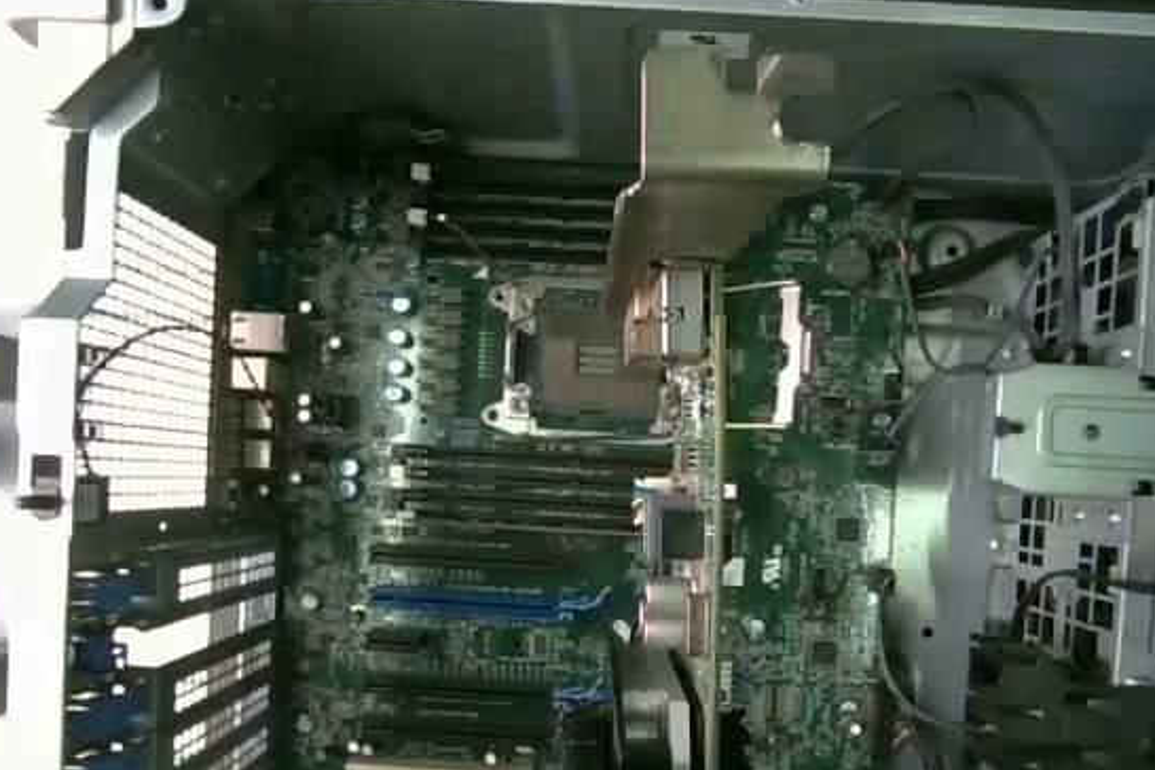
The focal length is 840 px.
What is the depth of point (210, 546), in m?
0.33
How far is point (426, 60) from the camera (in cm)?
29.9
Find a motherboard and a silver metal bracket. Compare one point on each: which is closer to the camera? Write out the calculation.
Motherboard: at (483, 451), depth ≈ 39.0 cm
Silver metal bracket: at (1082, 432), depth ≈ 30.8 cm
Depths: 30.8 < 39.0
Closer: silver metal bracket
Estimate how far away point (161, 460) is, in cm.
32.2
